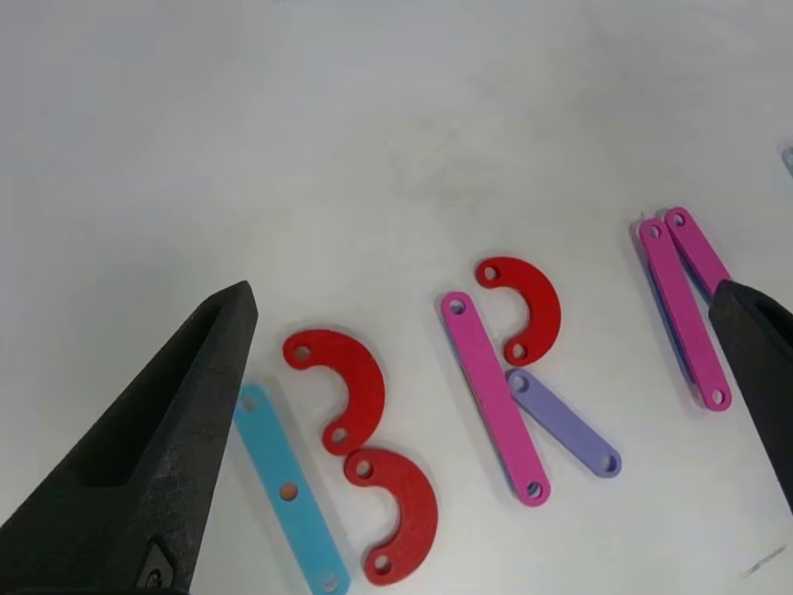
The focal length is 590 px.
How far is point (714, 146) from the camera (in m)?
0.421
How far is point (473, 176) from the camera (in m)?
0.376
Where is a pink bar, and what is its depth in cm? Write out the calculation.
Location: (460, 312)
Endpoints: (449, 293), (539, 505)
Apparent size = sqrt((539 - 449)^2 + (505 - 293)^2) = 230 px
Actual size: about 13.1 cm
Distance = focal length * actual size / apparent size = 590 * 13.1 / 230 = 33.6 cm
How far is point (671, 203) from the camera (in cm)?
40.3
